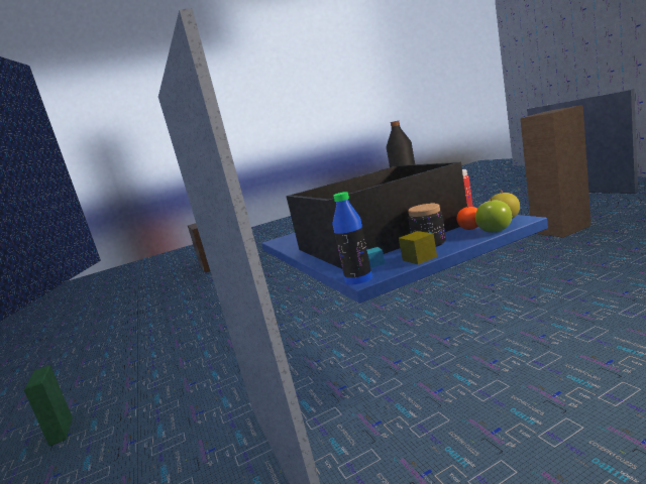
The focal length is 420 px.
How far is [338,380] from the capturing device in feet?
5.356

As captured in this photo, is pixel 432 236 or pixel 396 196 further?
pixel 396 196

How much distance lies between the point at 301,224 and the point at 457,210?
1.411ft

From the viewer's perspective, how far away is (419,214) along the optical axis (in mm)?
991

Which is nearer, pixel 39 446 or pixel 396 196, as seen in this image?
pixel 396 196

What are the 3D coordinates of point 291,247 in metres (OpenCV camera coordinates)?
(-0.101, 0.018, 1.329)

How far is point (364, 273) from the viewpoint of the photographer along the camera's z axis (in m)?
0.880

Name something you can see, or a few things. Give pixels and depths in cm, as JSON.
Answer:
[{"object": "jar", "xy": [428, 221], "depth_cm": 98.7}, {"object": "cube", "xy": [418, 247], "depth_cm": 91.0}, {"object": "bottle", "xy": [350, 241], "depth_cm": 85.9}]

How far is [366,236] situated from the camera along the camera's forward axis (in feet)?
3.344

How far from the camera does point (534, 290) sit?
1.999 m

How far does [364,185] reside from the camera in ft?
4.342

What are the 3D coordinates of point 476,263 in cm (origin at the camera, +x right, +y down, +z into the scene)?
(92.4, 13.0, 250.1)

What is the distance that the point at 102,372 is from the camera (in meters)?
2.181

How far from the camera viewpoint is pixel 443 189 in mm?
1092

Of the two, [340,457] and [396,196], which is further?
[340,457]

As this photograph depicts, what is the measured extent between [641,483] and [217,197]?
115.4 centimetres

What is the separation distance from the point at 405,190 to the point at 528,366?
87.0 centimetres

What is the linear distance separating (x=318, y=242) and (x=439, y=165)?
0.407 meters
